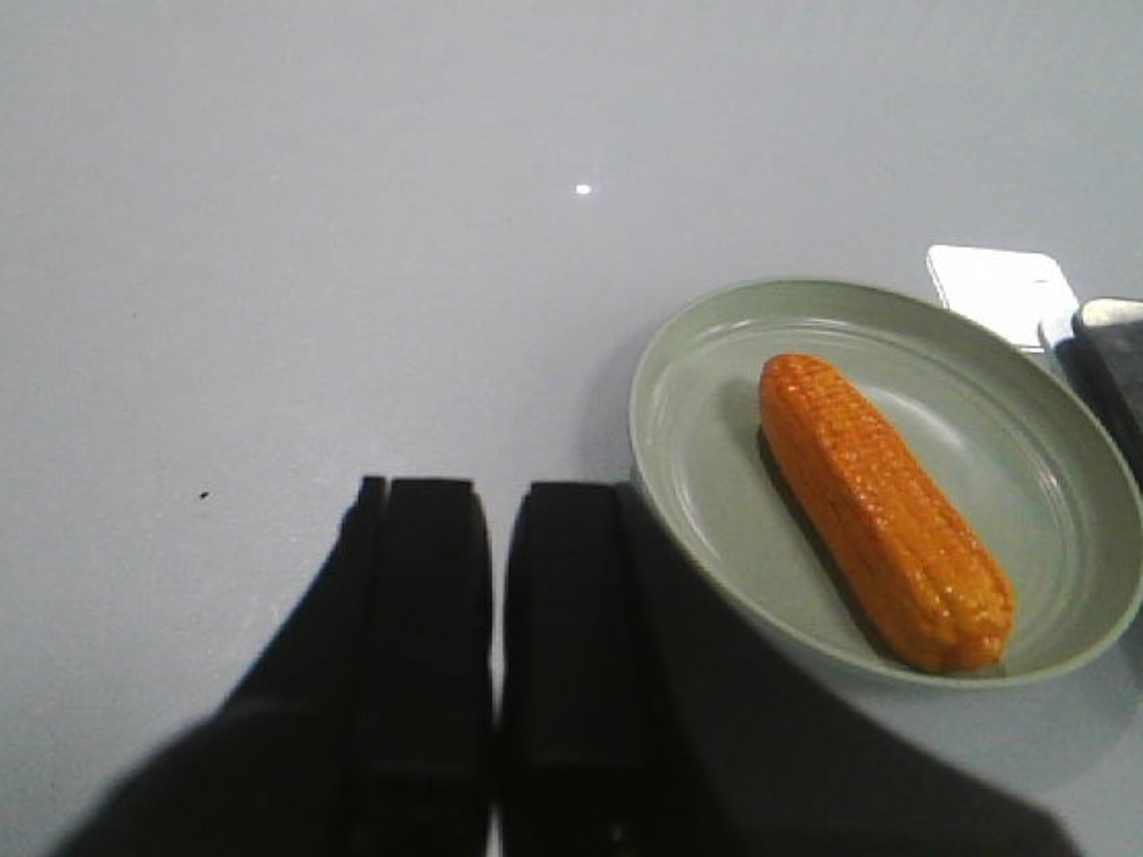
the corn @ (880, 509) max extent: 13 cm.
object width the corn @ (880, 509): 5 cm.
the plate @ (705, 466) camera distance: 41 cm.
